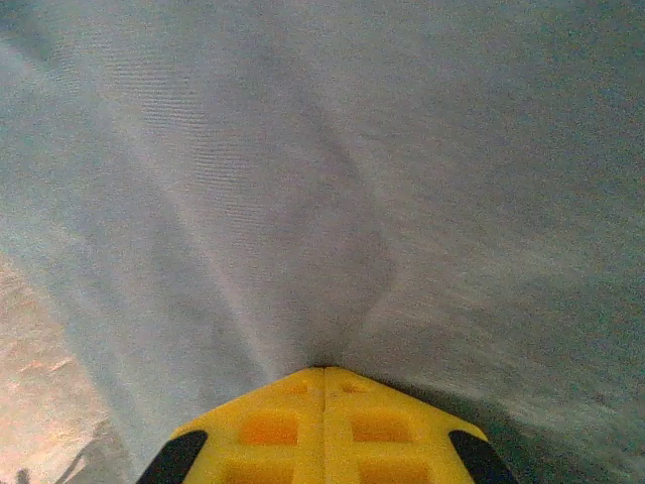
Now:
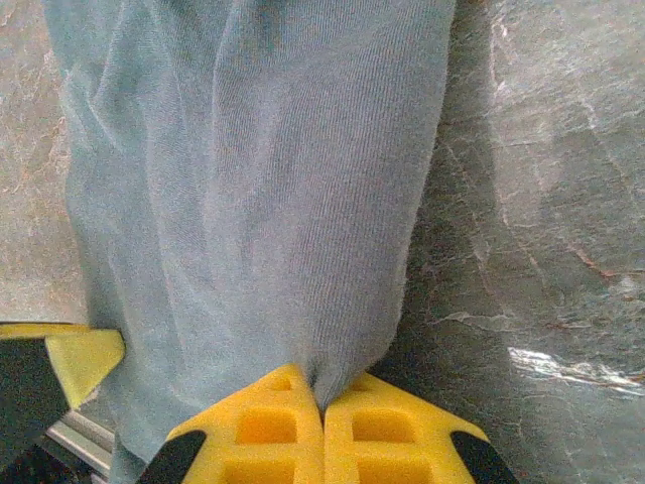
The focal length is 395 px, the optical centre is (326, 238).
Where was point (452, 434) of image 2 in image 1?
on the gripper
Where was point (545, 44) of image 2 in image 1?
out of view
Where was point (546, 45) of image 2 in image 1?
out of view
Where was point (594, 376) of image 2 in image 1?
out of view
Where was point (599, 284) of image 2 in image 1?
out of view
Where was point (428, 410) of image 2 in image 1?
on the gripper
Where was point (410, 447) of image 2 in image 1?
on the gripper
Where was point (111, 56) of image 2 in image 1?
out of view
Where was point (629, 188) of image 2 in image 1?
out of view
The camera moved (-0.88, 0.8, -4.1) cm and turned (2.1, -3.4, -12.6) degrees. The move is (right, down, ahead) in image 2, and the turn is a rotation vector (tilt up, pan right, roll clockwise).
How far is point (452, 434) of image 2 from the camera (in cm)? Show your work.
Match in image 1: it moves with the camera, so can't triangulate
Estimated depth ≈ 6.2 cm
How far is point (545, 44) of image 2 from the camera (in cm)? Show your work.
Match in image 1: out of view, so can't triangulate
Estimated depth ≈ 9.7 cm
